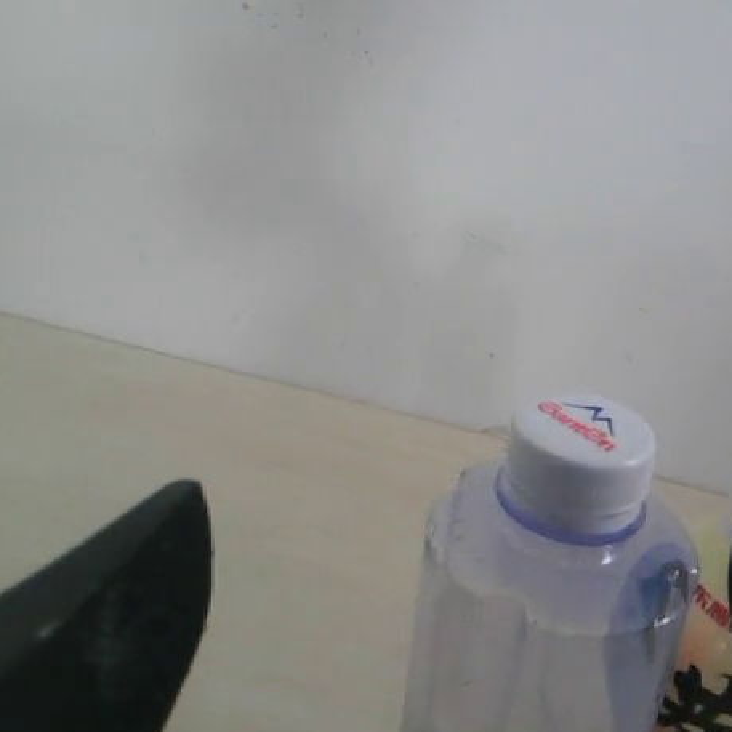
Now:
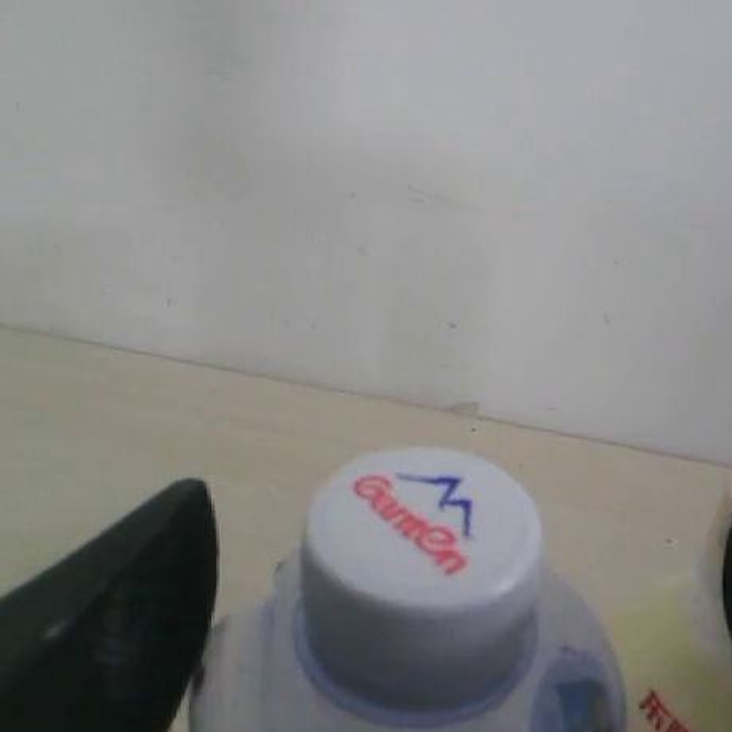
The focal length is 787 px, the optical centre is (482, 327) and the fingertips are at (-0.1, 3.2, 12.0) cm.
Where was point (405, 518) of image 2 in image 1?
[574, 423]
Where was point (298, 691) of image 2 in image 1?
[501, 527]
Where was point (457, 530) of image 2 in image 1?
[606, 431]
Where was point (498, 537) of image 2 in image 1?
[631, 437]
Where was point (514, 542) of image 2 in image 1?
[641, 440]
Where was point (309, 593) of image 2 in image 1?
[518, 462]
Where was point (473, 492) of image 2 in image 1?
[611, 415]
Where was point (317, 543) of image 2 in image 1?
[525, 433]
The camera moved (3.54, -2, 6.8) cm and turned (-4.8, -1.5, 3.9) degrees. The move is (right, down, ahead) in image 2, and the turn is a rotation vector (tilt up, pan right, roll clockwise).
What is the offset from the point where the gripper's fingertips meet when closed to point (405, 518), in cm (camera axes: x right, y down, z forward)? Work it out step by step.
Same point in image 1: (574, 423)
Lens distortion: small
Corrected for the turn = (574, 423) rotated by (4.8, 1.5, -3.9) degrees = (598, 350)
Parallax in x = 598 − 405 = 193 px
Pixels from centre = 598 − 482 = 116 px
Depth = (focal length × move right − pixels from centre × move ahead) ÷ parallax = (787 × 3.54 − 116 × 6.8) ÷ 193 = (2785.98 − 788.8) ÷ 193 = 1997.18 ÷ 193 = 10.3 cm
Right of the camera = (x − centre x) × depth ÷ focal length = (405 − 482) × 10.3 ÷ 787 = -1.0 cm
Down from the camera = (y − centre y) × depth ÷ focal length = (518 − 327) × 10.3 ÷ 787 = 2.5 cm
From the fingertips = (right, down, depth) − fingertips = (-1.0, 2.5, 10.3) − (-0.1, 3.2, 12.0) = (-0.9, -0.7, -1.7) cm
If I closed now, would that point be between the fingertips? maybe
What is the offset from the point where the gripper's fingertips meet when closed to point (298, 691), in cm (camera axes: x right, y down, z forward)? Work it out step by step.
Same point in image 1: (501, 527)
Lens distortion: small
Corrected for the turn = (501, 527) rotated by (4.8, 1.5, -3.9) degrees = (532, 456)
Parallax in y = 456 − 691 = -235 px
Pixels from centre = 456 − 327 = 129 px
Depth = (focal length × move down − pixels from centre × move ahead) ÷ parallax = (787 × (-2) − 129 × 6.8) ÷ (-235) = (-1574 − 877.2) ÷ (-235) = -2451.2 ÷ (-235) = 10.4 cm
Right of the camera = (x − centre x) × depth ÷ focal length = (298 − 482) × 10.4 ÷ 787 = -2.4 cm
Down from the camera = (y − centre y) × depth ÷ focal length = (691 − 327) × 10.4 ÷ 787 = 4.8 cm
From the fingertips = (right, down, depth) − fingertips = (-2.4, 4.8, 10.4) − (-0.1, 3.2, 12.0) = (-2.3, 1.6, -1.6) cm
If I closed now, would that point be between the fingertips? maybe
